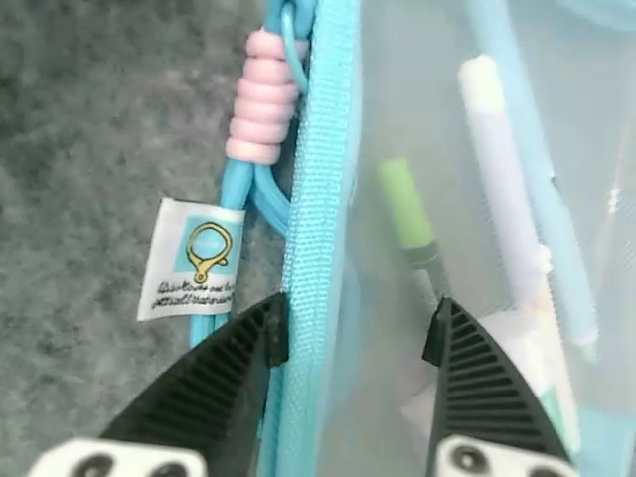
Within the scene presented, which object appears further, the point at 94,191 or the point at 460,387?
the point at 94,191

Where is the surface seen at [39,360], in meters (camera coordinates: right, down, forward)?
(-0.076, 0.032, 0.119)

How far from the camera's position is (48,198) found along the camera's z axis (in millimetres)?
116

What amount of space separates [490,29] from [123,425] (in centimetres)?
15.1

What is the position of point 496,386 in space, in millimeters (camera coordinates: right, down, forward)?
(35, 31, 94)

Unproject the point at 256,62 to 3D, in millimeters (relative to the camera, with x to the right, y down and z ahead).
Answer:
(-19, -47, 120)

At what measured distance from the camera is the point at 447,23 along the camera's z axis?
14.2 cm

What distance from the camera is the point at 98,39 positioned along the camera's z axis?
115 mm

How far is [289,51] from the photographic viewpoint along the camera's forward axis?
11.9 cm

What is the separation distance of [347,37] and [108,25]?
62 millimetres

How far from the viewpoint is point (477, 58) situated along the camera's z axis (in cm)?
14.7

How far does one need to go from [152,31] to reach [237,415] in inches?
3.88

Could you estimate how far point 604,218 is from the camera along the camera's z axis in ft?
0.554

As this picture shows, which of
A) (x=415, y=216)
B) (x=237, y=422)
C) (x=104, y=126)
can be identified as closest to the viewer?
(x=237, y=422)

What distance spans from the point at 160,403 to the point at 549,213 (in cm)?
14.0

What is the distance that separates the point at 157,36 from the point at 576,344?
0.568 feet

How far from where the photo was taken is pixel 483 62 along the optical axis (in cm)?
14.8

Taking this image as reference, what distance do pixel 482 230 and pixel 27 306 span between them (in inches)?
5.32

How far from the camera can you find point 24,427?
119 mm

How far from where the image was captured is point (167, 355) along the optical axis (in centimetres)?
12.8

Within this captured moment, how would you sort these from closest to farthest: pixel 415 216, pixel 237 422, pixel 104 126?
1. pixel 237 422
2. pixel 104 126
3. pixel 415 216

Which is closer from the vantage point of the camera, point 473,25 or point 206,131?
point 206,131

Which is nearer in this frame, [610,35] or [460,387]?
[460,387]
